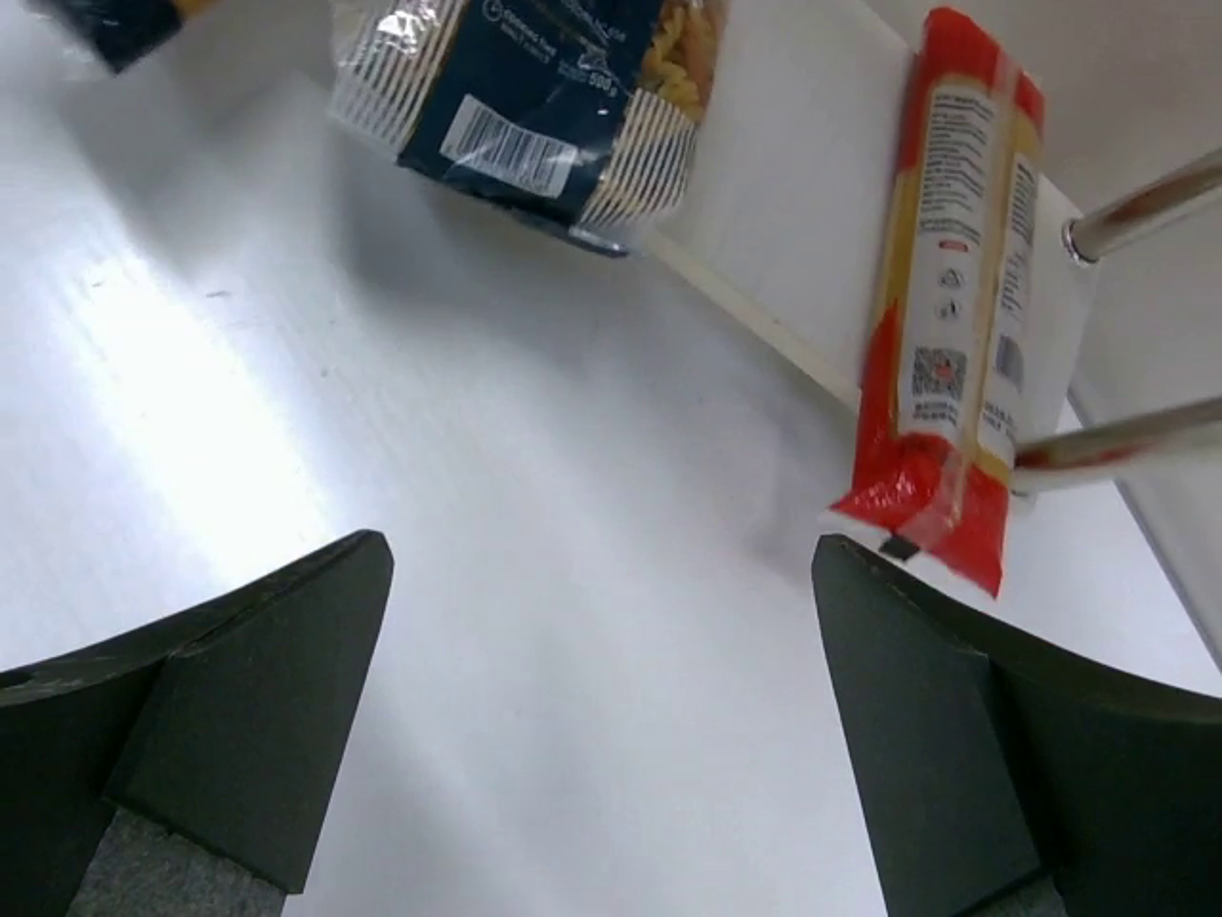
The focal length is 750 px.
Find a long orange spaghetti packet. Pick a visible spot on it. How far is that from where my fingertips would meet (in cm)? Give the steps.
Where the fingertips would meet: at (598, 549), depth ≈ 14.9 cm
Long orange spaghetti packet: at (948, 335), depth ≈ 31.9 cm
Ahead = object depth - fingertip depth = 31.9 - 14.9 = 17.0 cm
Right of the fingertips ≈ 14.3 cm
Down from the fingertips ≈ -6.9 cm
Distance = √(ahead² + right² + down²) = √(17.0² + 14.3² + (-6.9)²) = 23.3 cm
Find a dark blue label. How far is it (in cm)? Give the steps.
Pixel: (537, 85)
Edge pixels: (449, 52), (623, 120)
Size in the image = √((623 - 449)² + (120 - 52)²) = 187 px
Physical size ≈ 5.9 cm
Distance from the camera = focal length · physical size / size in the image = 750 · 5.9 / 187 = 23.7 cm
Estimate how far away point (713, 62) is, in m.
0.272
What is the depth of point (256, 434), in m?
0.291
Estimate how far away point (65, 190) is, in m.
0.280
